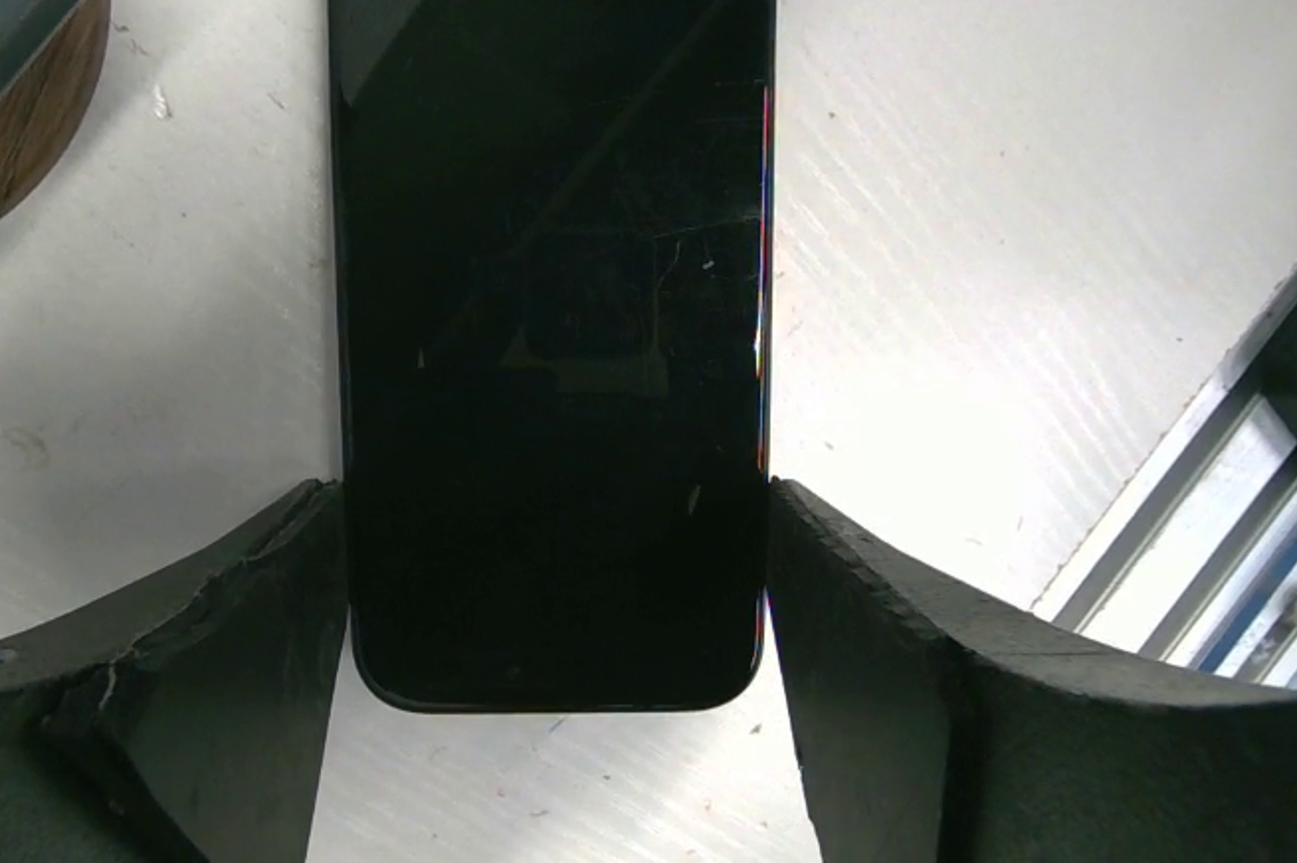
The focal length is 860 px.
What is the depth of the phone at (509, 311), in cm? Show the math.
Physical span: about 7.1 cm
Opposite edges: (339, 311), (767, 311)
Apparent span = 767 - 339 = 428 px
Depth = focal length * physical span / apparent span = 860 * 7.1 / 428 = 14.3 cm
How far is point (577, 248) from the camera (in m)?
0.141
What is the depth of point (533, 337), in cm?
14.2
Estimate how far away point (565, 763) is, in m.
0.175
